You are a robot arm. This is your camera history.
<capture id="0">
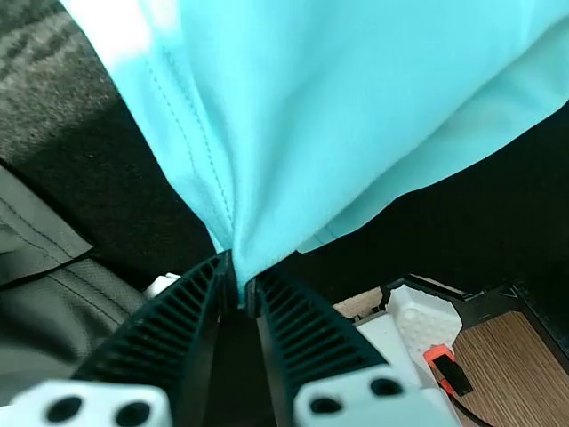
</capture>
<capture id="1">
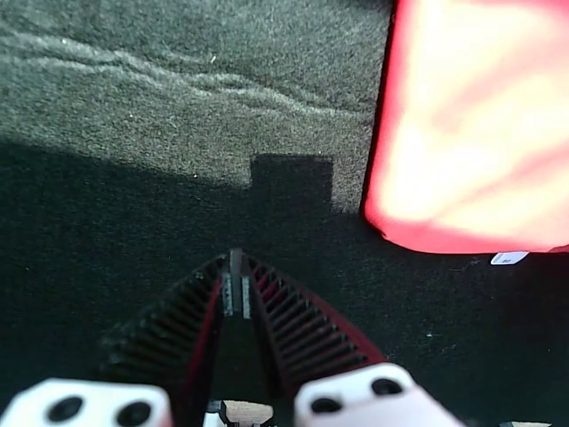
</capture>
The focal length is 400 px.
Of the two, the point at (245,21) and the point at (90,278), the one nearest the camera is the point at (245,21).
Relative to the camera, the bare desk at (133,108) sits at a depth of 6.3 inches.
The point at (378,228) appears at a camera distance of 7.5 inches.
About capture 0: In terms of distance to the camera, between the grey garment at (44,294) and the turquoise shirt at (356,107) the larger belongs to the grey garment.
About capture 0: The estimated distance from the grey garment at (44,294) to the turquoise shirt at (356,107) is 7.0 inches.
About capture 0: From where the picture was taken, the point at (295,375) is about 3.3 inches away.
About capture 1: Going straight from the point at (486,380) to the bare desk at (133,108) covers 10.1 inches.
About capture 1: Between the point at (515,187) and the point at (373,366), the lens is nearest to the point at (373,366).
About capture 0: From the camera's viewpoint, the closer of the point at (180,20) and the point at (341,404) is the point at (341,404).
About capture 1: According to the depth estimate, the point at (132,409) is 2.8 inches from the camera.
